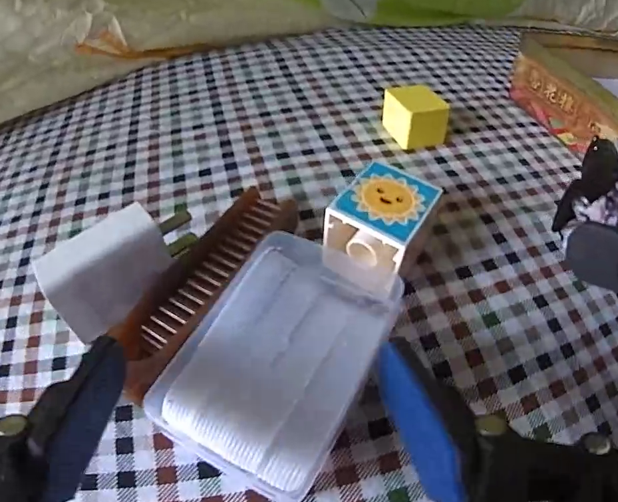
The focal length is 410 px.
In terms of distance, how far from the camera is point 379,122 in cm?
23.7

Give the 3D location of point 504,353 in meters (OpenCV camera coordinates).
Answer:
(0.074, 0.038, 0.137)

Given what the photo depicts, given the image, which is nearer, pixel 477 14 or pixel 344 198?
pixel 344 198

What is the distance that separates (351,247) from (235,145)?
0.110 meters

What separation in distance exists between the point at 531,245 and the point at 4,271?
0.837 feet

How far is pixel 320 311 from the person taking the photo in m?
0.119

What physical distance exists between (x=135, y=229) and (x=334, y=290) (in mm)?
69

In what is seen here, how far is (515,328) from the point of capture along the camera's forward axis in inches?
5.65

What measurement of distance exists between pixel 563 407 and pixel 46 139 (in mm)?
330

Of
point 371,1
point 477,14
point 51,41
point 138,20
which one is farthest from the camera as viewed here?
point 477,14

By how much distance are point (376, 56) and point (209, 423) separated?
0.294 meters

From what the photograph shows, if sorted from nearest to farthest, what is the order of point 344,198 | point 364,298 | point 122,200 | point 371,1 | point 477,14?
point 364,298
point 344,198
point 122,200
point 371,1
point 477,14

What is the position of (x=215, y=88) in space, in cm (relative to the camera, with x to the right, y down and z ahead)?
(-6.4, -11.5, 26.6)

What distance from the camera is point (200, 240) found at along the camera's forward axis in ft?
0.498

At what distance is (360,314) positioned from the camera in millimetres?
117

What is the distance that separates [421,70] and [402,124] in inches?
4.33

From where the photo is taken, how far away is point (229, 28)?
0.295 m

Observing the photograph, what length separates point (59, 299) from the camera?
0.116 m

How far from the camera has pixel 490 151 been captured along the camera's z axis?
0.220 m

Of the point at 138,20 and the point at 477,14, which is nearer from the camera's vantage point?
the point at 138,20

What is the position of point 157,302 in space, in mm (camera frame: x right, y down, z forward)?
(-53, 19, 136)

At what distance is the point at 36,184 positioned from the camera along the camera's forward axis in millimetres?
201
